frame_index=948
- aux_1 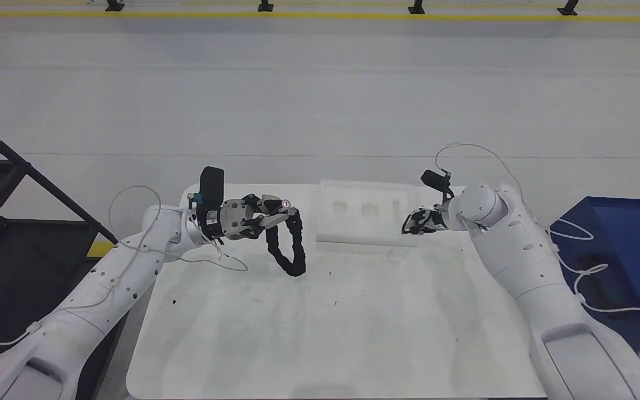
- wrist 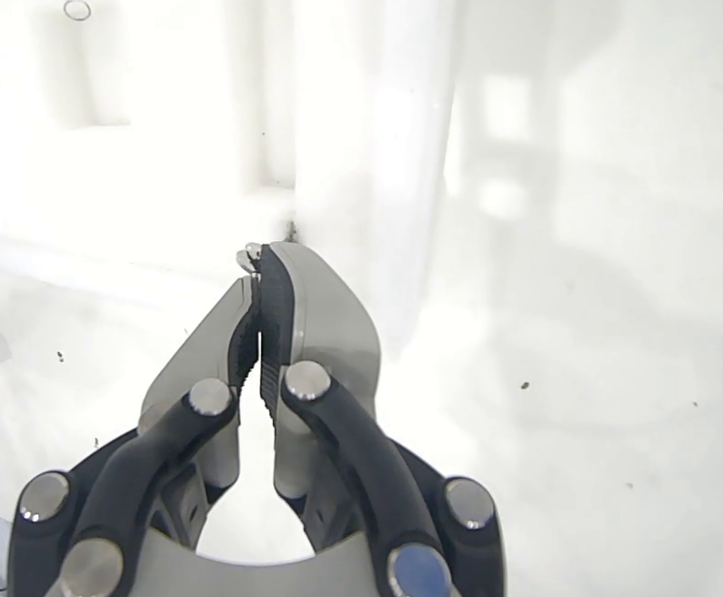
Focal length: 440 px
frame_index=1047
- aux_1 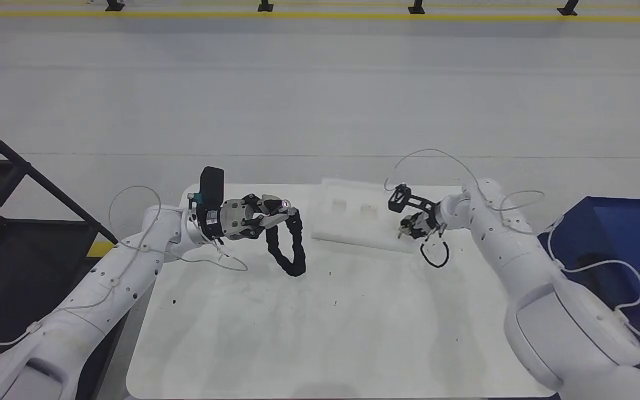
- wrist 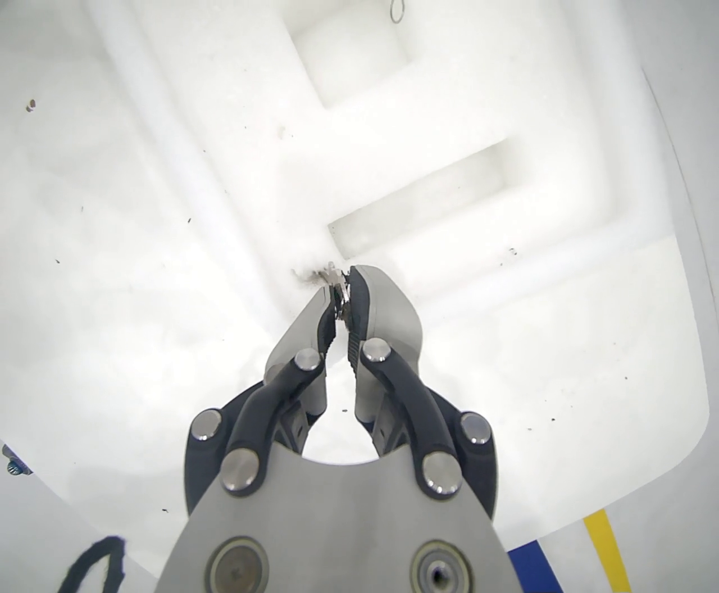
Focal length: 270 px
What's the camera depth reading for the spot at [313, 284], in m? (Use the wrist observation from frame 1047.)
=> 0.176m
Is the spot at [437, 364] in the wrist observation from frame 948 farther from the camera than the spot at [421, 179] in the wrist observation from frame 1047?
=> Yes
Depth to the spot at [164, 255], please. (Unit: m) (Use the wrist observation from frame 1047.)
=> 0.175m
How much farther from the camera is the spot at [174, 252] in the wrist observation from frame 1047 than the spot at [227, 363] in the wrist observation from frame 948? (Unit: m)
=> 0.083m
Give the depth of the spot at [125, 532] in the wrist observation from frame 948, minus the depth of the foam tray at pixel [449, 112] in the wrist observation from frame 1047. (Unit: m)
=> -0.073m
